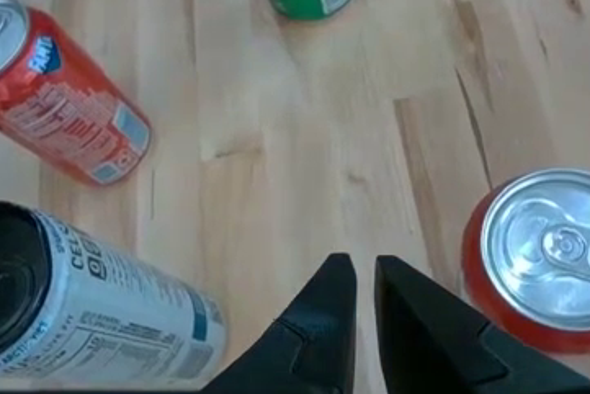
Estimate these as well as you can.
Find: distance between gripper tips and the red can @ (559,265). 8.6 centimeters
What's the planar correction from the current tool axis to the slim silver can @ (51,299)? 9.7 centimeters left, 3.3 centimeters down
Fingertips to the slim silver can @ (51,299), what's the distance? 11.3 centimeters
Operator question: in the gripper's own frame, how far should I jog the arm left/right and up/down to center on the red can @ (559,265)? 6.3 centimeters right, 2.4 centimeters down
